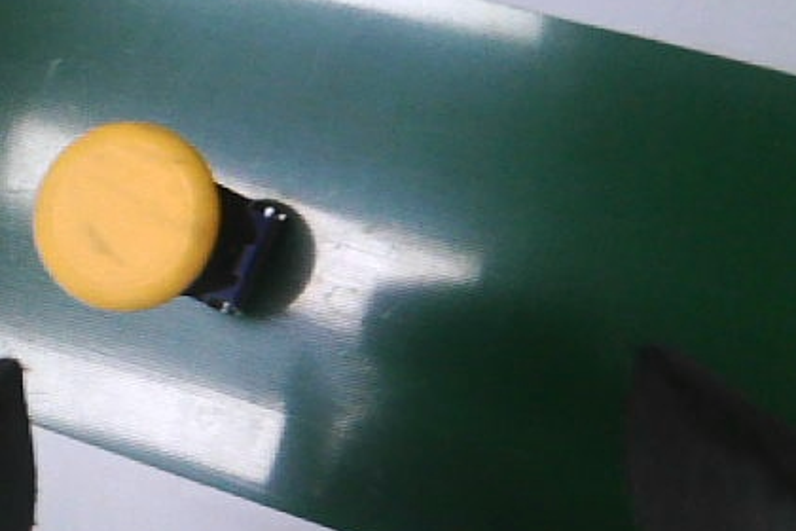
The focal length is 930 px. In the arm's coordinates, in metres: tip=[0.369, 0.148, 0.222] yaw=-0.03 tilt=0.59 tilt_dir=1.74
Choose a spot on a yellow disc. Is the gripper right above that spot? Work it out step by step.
Yellow disc: at (127, 215)
Going straight down, the gripper lands at: (414, 398)
Error right in the image ~ -0.048 m
Error up in the image ~ 0.037 m
Image right, in the arm's axes = (cos(yaw), sin(yaw)) = (cos(-0.03), sin(-0.03)) = (1.000, -0.030)
Image up, in the arm's axes = (-sin(yaw), cos(yaw)) = (0.030, 1.000)
Move = error right * image right + error up * image up = -0.048 * (1.000, -0.030) + 0.037 * (0.030, 1.000) = (-0.047, 0.038) m
New position = tip + move = (0.369, 0.148) + (-0.047, 0.038) = (0.322, 0.186) m
Length of the move = sqrt((-0.047)**2 + 0.038**2) = 0.060 m
Lined up (within 0.02 m)? 0.060 >= 0.02, so no
